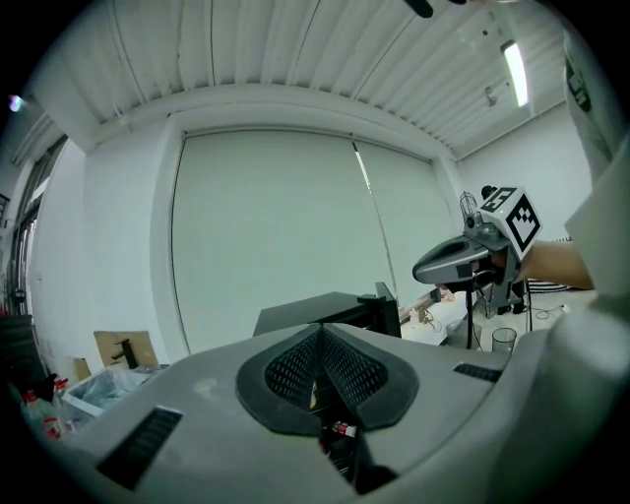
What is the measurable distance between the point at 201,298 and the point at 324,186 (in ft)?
4.051

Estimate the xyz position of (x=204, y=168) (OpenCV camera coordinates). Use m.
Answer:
(-0.874, -0.644, 0.894)

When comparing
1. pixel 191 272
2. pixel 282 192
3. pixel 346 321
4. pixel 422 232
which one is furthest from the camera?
pixel 422 232

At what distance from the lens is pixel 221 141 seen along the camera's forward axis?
3.156 ft

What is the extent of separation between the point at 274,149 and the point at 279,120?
1.158ft

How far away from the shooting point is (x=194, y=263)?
802mm

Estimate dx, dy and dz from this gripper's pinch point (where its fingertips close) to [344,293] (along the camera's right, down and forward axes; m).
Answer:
(0.108, 0.129, 0.518)

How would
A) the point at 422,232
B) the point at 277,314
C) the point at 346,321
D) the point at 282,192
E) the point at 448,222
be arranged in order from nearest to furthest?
the point at 346,321, the point at 277,314, the point at 282,192, the point at 422,232, the point at 448,222

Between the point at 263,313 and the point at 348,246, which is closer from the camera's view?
the point at 263,313

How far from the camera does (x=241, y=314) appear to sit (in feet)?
2.801

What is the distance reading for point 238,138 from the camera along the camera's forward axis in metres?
1.012

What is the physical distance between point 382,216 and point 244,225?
120.7cm

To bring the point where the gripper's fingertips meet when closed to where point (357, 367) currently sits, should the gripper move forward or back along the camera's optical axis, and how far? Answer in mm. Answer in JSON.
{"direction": "back", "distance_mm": 46}

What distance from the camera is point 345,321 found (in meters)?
0.386

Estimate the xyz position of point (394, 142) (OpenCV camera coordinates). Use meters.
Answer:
(1.018, -1.463, 1.578)

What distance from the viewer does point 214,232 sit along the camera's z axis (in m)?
0.870

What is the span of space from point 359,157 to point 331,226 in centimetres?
92.0

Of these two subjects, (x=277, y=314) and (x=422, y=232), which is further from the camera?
(x=422, y=232)

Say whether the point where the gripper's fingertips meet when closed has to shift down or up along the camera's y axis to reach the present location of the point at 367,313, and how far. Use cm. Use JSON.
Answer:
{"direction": "down", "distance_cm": 13.1}

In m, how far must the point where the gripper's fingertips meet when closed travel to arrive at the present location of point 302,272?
0.922

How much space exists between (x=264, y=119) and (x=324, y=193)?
0.920 m

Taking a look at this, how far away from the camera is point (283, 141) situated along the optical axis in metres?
1.138

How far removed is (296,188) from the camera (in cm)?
110.4

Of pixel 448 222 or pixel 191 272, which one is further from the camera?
pixel 448 222

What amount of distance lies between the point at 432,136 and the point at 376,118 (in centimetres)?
129.2

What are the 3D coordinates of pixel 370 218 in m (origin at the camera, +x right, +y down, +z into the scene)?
(0.484, -0.311, 1.293)

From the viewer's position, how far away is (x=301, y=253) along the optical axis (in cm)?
103.9
